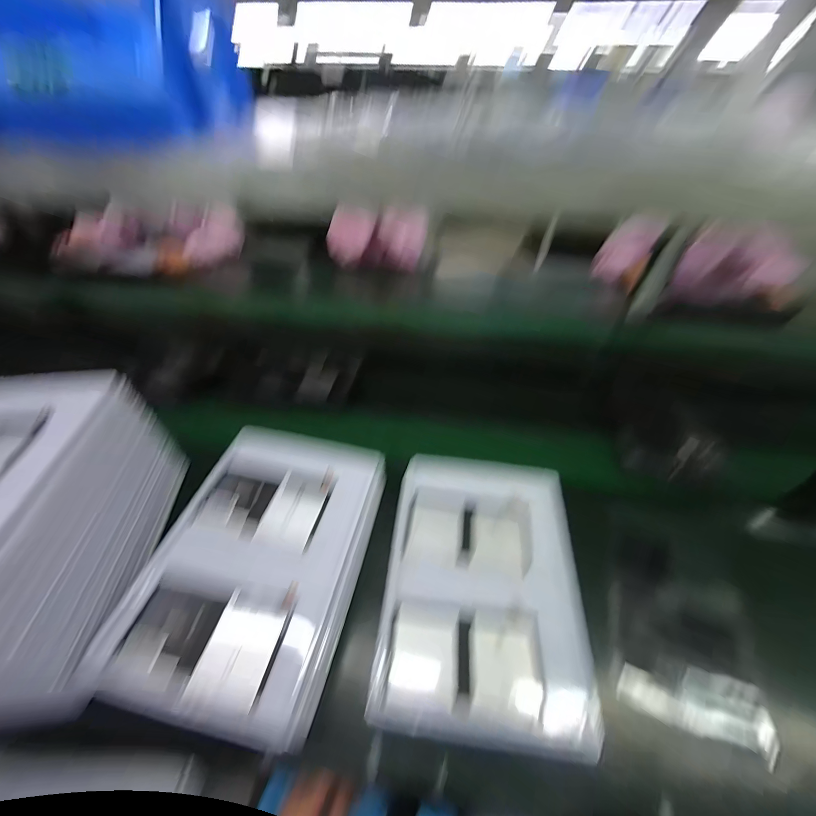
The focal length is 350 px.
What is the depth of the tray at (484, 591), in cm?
47.3
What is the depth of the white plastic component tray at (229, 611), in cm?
45.4
